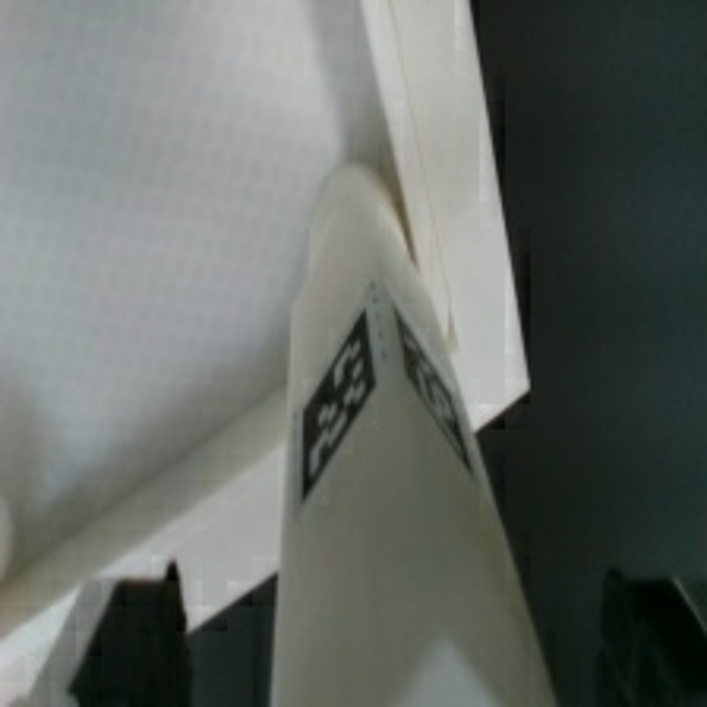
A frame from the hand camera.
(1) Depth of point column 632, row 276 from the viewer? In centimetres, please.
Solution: Around 20.3 centimetres
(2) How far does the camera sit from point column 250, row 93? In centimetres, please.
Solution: Around 17.0 centimetres
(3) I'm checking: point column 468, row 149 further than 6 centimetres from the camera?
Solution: Yes
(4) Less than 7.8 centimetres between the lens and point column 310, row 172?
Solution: No
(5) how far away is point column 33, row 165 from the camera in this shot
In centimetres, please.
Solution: Around 16.9 centimetres
